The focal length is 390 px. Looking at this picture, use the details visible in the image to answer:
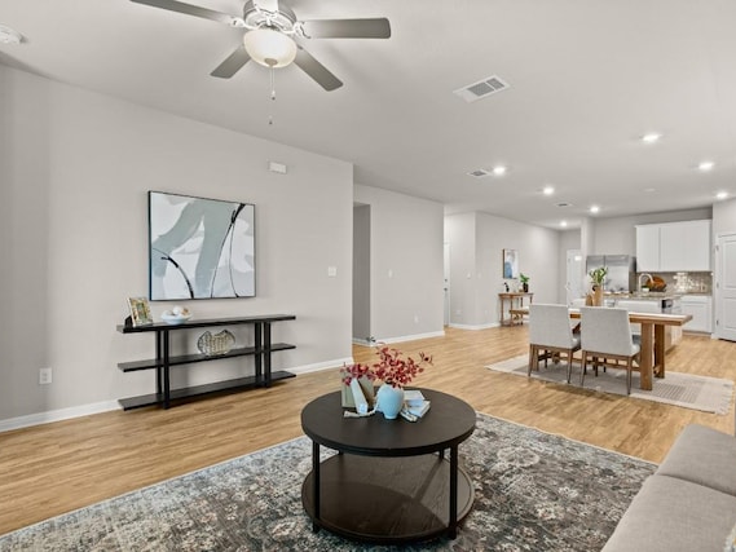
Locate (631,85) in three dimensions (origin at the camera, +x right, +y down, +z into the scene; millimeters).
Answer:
(2077, -1494, 3036)

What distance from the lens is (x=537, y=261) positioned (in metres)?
11.1

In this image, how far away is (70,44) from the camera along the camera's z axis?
2.74 meters

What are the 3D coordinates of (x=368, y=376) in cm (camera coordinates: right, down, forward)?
(0, 53, 206)

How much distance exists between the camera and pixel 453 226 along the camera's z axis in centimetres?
933

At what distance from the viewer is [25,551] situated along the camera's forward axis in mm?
1714

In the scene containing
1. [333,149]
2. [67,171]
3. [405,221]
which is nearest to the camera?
[67,171]

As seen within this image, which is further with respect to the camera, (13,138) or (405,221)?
(405,221)

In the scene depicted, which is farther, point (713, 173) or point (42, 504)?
point (713, 173)

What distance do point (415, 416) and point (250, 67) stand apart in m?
2.72

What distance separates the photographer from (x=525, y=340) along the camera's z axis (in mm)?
7171

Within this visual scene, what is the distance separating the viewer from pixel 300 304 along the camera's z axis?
482 cm

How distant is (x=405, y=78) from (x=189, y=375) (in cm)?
338

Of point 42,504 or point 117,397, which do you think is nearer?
point 42,504

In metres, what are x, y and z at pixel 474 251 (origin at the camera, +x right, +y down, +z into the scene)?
(2.40, -0.55, 8.82)

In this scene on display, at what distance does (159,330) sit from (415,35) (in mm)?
3036

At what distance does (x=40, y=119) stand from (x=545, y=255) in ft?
37.3

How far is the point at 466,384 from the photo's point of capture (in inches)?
167

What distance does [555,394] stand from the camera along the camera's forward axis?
3871 mm

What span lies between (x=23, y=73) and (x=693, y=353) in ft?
28.6

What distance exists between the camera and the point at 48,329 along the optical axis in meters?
3.25

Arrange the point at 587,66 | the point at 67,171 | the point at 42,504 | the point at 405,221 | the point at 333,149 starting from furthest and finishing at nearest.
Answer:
the point at 405,221, the point at 333,149, the point at 67,171, the point at 587,66, the point at 42,504

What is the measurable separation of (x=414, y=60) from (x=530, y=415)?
2.95 metres
